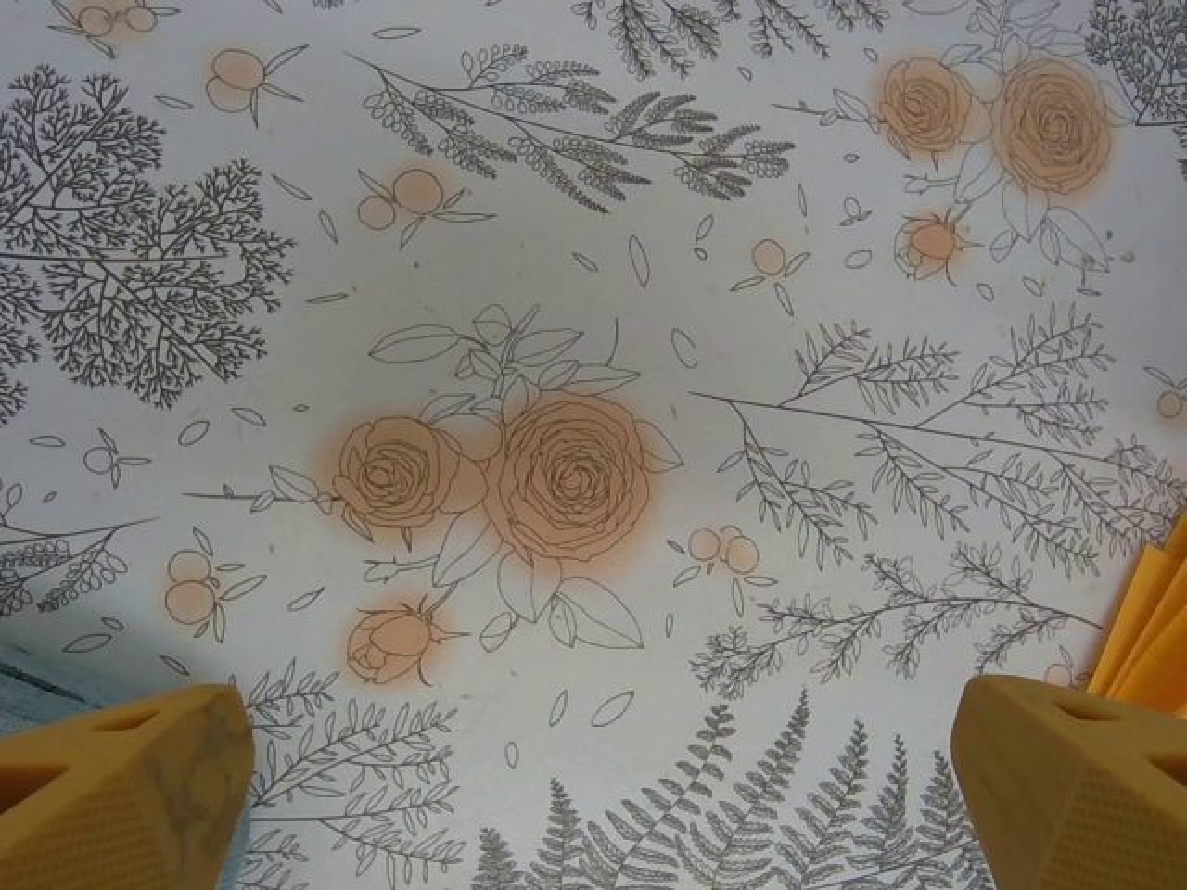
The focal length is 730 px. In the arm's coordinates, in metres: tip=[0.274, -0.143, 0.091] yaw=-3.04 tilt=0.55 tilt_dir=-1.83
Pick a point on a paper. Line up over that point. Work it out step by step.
Paper: at (624, 394)
Going straight down, the gripper lands at: (527, 614)
Offset right in the image ≈ 0.024 m
Offset up in the image ≈ 0.053 m
Image right, in the arm's axes = (cos(yaw), sin(yaw)) = (cos(-3.04), sin(-3.04)) = (-0.995, -0.101)
Image up, in the arm's axes = (-sin(yaw), cos(yaw)) = (0.101, -0.995)
Move = offset right × image right + offset up × image up = 0.024 × (-0.995, -0.101) + 0.053 × (0.101, -0.995) = (-0.019, -0.055) m
Goal = tip + move = (0.274, -0.143) + (-0.019, -0.055) = (0.255, -0.198) m
Length of the move = √((-0.019)² + (-0.055)²) = 0.058 m
Lined up before the move (within 0.02 m)? 0.058 ≥ 0.02, so no
